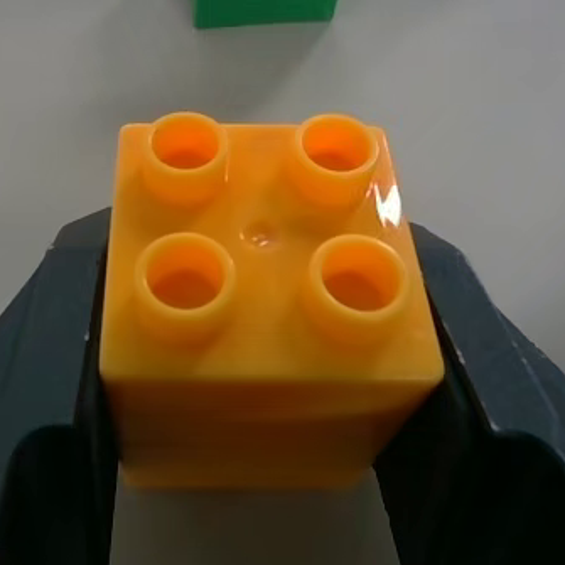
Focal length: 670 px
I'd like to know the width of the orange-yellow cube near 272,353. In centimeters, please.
around 3.2 centimeters
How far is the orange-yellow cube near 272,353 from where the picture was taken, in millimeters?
around 63 millimeters
